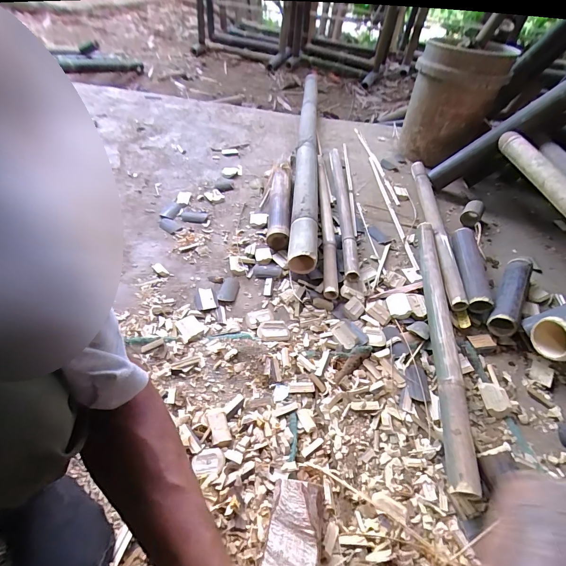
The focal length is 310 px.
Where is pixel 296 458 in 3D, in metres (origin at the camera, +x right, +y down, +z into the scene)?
(0.021, 0.280, 0.503)

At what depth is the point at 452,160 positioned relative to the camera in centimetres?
100.8

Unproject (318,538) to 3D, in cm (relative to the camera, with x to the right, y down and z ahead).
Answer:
(4.6, 32.7, 40.2)

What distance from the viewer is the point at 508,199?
1082mm

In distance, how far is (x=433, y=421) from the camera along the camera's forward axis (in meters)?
0.559

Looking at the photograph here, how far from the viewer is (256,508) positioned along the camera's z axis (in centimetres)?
45.7

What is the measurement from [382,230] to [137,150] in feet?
2.793

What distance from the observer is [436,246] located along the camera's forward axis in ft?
2.679

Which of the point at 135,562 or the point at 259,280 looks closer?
the point at 135,562

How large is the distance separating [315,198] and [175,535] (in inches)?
31.08

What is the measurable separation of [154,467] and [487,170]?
3.870ft

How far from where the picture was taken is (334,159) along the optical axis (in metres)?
1.091

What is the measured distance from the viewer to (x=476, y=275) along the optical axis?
0.748 m

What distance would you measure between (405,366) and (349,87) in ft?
6.946

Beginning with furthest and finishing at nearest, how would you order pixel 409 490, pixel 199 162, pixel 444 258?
1. pixel 199 162
2. pixel 444 258
3. pixel 409 490

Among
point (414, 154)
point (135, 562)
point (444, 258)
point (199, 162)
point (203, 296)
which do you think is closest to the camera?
point (135, 562)

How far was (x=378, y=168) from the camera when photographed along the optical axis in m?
1.123

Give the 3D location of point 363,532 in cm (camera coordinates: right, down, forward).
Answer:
(11.4, 35.2, 44.3)

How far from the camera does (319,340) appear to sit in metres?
0.657

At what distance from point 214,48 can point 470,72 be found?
1.609 metres

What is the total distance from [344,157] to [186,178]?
0.547m

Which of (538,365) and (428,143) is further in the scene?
(428,143)

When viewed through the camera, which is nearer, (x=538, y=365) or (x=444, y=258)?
(x=538, y=365)
